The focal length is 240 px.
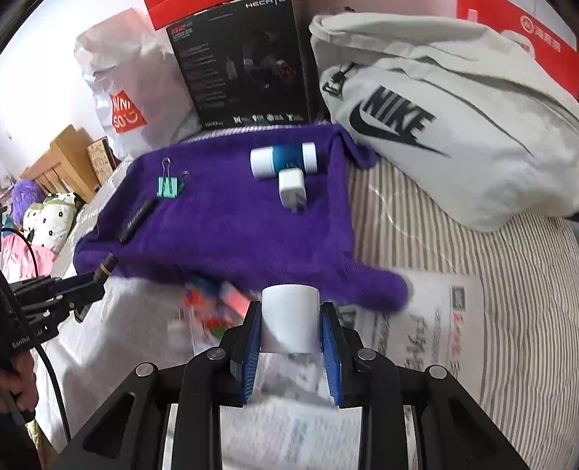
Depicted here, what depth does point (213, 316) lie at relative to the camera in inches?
6.84

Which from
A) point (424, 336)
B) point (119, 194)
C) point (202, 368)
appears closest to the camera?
point (202, 368)

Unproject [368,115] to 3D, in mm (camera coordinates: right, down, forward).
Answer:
(93, -143, 248)

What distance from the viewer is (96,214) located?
340 millimetres

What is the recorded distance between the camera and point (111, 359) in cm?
17.5

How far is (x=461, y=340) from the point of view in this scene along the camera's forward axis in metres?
0.14

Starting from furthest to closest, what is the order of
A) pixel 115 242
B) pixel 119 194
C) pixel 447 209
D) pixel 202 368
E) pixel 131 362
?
pixel 119 194 → pixel 115 242 → pixel 447 209 → pixel 131 362 → pixel 202 368

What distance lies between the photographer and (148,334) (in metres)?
0.19

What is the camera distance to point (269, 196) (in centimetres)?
26.5

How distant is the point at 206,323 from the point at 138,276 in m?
0.13

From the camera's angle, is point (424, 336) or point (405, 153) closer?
point (424, 336)

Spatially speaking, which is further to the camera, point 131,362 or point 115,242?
point 115,242

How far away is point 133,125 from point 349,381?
469mm

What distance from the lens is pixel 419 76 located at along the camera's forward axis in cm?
17.8

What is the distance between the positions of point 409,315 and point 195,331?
16.9 cm

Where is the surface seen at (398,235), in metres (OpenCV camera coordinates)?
(0.106, 0.000, 0.216)

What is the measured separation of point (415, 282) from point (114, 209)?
0.39m

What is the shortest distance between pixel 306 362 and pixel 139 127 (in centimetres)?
44.2

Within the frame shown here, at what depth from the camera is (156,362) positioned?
17.3cm

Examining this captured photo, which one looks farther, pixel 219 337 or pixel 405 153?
pixel 405 153

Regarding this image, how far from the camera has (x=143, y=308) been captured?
21.0 cm

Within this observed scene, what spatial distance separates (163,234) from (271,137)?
185 mm

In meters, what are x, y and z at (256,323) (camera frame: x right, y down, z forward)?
(-0.015, 0.040, 0.101)
